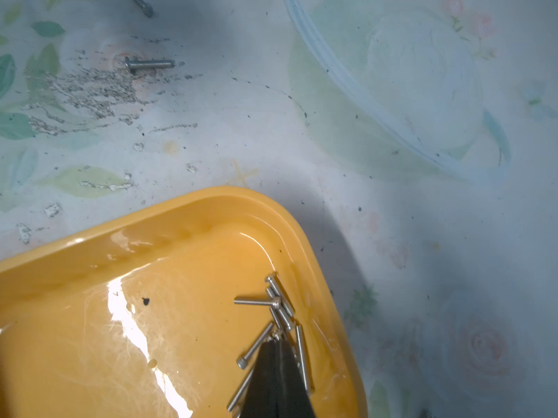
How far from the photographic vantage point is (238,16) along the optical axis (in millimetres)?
236

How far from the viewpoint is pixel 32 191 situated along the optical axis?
179mm

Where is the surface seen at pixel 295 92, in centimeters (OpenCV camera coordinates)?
(1.5, -10.3, 22.7)

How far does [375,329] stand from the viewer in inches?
7.61

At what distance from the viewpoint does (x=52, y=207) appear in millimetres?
179

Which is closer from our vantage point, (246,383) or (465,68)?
(246,383)

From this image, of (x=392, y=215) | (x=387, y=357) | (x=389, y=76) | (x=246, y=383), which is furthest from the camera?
(x=389, y=76)

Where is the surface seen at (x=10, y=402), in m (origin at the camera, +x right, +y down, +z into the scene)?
(-0.184, 0.123, 0.148)

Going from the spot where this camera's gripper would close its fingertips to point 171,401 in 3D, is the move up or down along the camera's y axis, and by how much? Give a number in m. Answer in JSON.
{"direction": "down", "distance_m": 0.075}

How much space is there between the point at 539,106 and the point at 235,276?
0.352 meters

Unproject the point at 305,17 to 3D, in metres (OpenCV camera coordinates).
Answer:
(0.026, -0.182, 0.246)

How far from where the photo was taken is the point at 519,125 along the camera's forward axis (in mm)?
254

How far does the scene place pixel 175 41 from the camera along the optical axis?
8.71 inches

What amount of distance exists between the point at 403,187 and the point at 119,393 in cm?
27.5

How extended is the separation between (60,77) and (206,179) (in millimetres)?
154

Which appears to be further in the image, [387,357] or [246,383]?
[387,357]

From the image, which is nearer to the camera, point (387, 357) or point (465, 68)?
point (387, 357)

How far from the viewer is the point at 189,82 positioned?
215 millimetres

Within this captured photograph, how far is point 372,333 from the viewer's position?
7.57 inches

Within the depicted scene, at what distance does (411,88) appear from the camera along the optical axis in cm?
24.5

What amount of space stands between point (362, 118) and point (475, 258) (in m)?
0.156

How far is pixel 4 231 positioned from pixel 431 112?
0.383 metres

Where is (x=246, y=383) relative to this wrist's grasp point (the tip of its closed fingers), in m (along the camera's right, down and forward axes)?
(-0.021, 0.067, 0.076)

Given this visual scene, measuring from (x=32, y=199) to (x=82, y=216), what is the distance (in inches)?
1.61

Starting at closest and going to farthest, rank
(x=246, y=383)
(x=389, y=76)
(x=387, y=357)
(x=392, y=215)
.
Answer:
(x=246, y=383) → (x=387, y=357) → (x=392, y=215) → (x=389, y=76)

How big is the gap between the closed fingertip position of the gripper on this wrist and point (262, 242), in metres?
0.103

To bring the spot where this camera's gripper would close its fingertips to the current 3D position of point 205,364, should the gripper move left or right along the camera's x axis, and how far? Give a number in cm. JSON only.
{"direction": "left", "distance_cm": 5.1}
